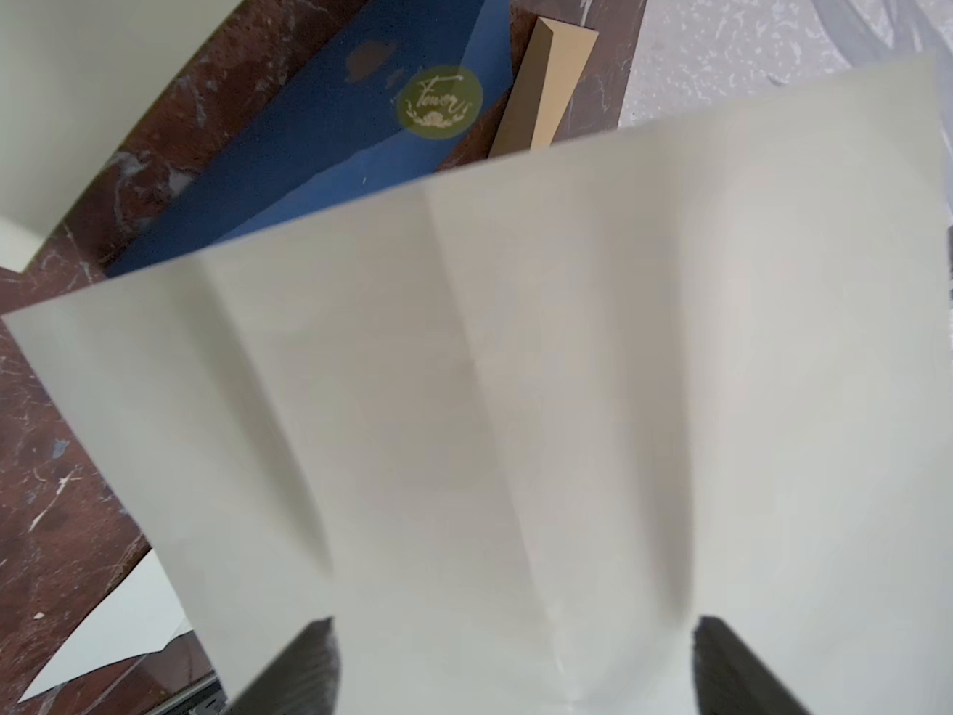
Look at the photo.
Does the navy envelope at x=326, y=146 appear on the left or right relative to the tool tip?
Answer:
left
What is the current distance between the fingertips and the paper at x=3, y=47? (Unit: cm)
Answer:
16.8 centimeters
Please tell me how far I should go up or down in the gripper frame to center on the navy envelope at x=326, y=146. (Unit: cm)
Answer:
up 7.5 centimeters
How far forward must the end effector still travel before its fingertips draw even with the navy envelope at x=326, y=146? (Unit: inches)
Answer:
4.9 inches
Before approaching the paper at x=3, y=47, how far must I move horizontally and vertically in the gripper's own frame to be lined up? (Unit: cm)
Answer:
left 11.8 centimeters; up 9.9 centimeters
